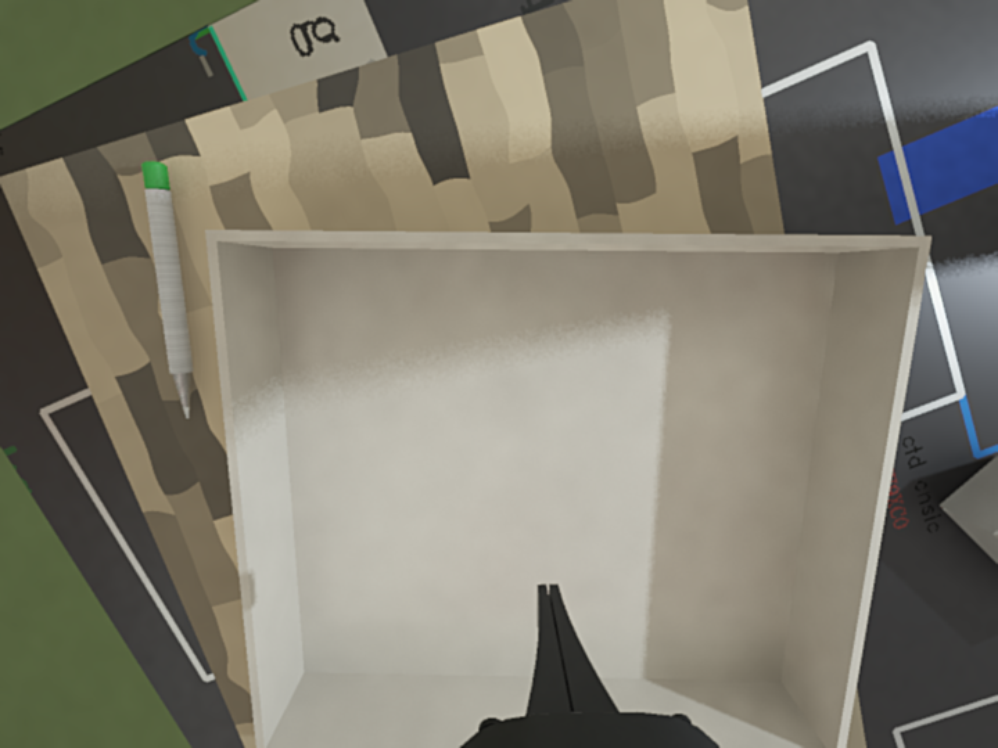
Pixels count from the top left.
To line up with the pen, the gripper must shift left.
In the pointing direction, the distance still to close between the jaws and the spot at <465, 655> is 9 cm.
Using the gripper's own axes, the move from the fingertips to the tray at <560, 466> is 2 cm to the right, 1 cm up and 9 cm forward.
Relative to the fingertips, the closer of the spot at <564, 205> and the spot at <137, 493> is the spot at <564, 205>.
The range from the camera to the pen is 22 cm.
To be in line with the spot at <465, 655>, the fingertips should slide 3 cm to the left.
In the gripper frame, the vertical correction needed to align with the pen is 9 cm up.
